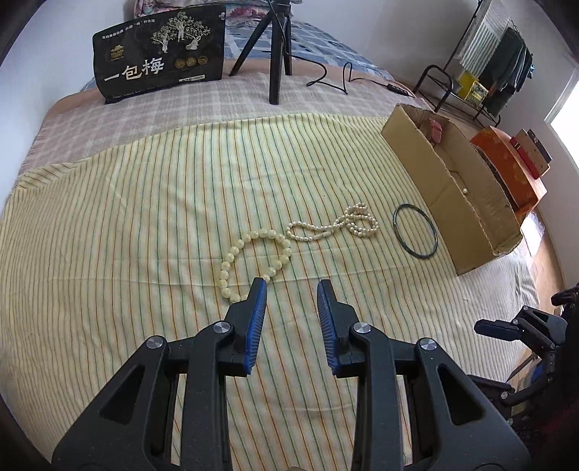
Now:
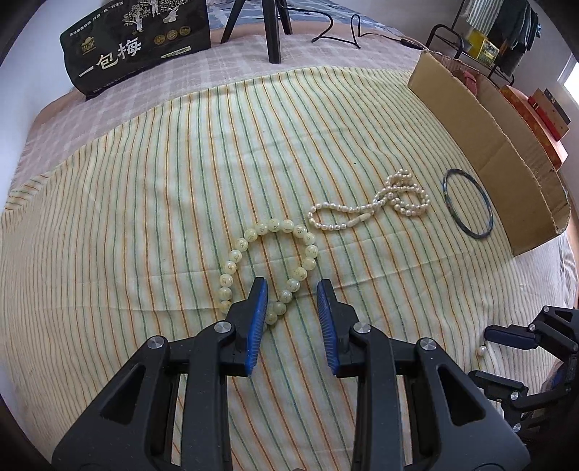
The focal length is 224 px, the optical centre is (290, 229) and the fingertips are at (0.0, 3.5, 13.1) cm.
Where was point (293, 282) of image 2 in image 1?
[271, 269]
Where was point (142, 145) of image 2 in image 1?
[165, 160]
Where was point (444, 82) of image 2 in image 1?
[408, 132]
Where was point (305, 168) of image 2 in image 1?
[287, 196]
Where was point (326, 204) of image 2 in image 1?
[299, 222]
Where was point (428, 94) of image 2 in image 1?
[395, 141]
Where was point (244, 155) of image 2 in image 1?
[245, 181]
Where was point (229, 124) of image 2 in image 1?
[234, 155]
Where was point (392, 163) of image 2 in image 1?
[353, 197]
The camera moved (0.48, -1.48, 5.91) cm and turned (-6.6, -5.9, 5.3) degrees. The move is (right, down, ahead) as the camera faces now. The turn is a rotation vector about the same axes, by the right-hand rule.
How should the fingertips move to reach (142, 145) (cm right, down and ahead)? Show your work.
Match in image 1: (165, 160)
Lens distortion: too large to triangulate
Depth by eye ~ 15.1 cm
Right of the camera ~ -12.7 cm
Down from the camera ~ -7.1 cm
Offset = (right, down, depth) - fingertips = (-12.7, -7.1, 15.1) - (0.0, 3.5, 13.1) = (-12.7, -10.6, 2.0) cm
Would the fingertips close on that exact spot? no
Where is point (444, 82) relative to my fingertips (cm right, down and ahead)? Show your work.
Match in image 1: (408, 132)
Lens distortion: too large to triangulate
Depth by eye ~ 15.9 cm
Right of the camera ~ 16.7 cm
Down from the camera ~ -16.0 cm
Offset = (right, down, depth) - fingertips = (16.7, -16.0, 15.9) - (0.0, 3.5, 13.1) = (16.7, -19.5, 2.8) cm
Would the fingertips close on that exact spot? no
